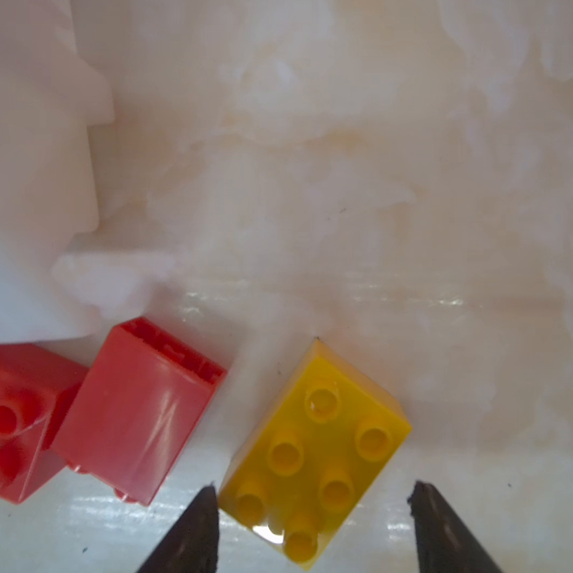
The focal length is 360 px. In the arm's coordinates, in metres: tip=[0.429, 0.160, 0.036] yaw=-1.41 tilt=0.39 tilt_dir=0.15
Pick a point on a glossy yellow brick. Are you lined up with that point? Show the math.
Glossy yellow brick: pixel (317, 449)
Going straight down, the gripper lands at: (313, 511)
Gap right in the picture ≈ 0.000 m
Gap up in the picture ≈ 0.015 m
Picture right, in the arm's axes = (cos(yaw), sin(yaw)) = (cos(-1.41), sin(-1.41)) = (0.160, -0.987)
Picture up, in the arm's axes = (-sin(yaw), cos(yaw)) = (0.987, 0.160)
Move = gap right × picture right + gap up × picture up = 0.000 × (0.160, -0.987) + 0.015 × (0.987, 0.160) = (0.015, 0.002) m
Goal = tip + move = (0.429, 0.160) + (0.015, 0.002) = (0.444, 0.162) m
Length of the move = √(0.015² + 0.002²) = 0.015 m
Lined up (within 0.02 m)? 0.015 < 0.02, so yes
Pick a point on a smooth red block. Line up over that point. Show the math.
Smooth red block: pixel (134, 416)
Going straight down, the gripper lands at: (313, 511)
Gap right in the picture ≈ -0.049 m
Gap up in the picture ≈ 0.022 m
Picture right, in the arm's axes = (cos(yaw), sin(yaw)) = (cos(-1.41), sin(-1.41)) = (0.160, -0.987)
Picture up, in the arm's axes = (-sin(yaw), cos(yaw)) = (0.987, 0.160)
Move = gap right × picture right + gap up × picture up = -0.049 × (0.160, -0.987) + 0.022 × (0.987, 0.160) = (0.014, 0.052) m
Goal = tip + move = (0.429, 0.160) + (0.014, 0.052) = (0.443, 0.212) m
Length of the move = √(0.014² + 0.052²) = 0.054 m
Lined up to begin with (within 0.02 m)? 0.054 ≥ 0.02, so no
